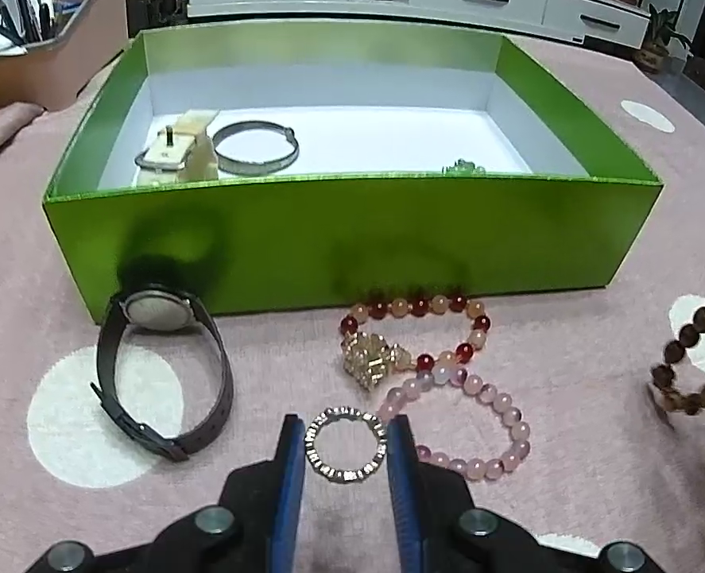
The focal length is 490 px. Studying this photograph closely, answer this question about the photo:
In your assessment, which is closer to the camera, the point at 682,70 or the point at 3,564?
the point at 3,564

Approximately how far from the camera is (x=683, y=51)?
2.131 meters

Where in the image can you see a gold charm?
[367, 360]

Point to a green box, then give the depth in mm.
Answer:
(343, 234), 191 mm

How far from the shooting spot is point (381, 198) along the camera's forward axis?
181mm

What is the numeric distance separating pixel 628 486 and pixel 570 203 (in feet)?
0.413

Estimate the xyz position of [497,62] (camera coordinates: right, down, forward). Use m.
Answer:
(0.115, -0.178, 0.347)

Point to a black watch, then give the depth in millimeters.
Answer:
(161, 373), 192 millimeters

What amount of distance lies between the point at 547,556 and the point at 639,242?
0.284m

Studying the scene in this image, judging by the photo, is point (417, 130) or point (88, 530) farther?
point (417, 130)

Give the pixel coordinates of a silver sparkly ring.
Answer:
(345, 453)

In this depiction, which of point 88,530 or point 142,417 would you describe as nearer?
point 88,530

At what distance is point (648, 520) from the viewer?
161 millimetres

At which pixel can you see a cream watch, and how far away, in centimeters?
(183, 158), 20.4 centimeters

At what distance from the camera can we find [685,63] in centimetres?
220.1

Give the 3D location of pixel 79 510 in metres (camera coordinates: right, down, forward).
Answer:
(-0.101, 0.082, 0.147)

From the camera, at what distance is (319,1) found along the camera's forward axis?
5.276 feet

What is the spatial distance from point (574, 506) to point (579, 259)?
0.122 meters

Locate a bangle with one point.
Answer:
(255, 148)

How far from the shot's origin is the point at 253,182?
166 mm

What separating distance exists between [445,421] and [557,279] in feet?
0.337

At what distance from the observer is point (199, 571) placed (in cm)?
6.4

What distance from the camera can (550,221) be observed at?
0.204 meters
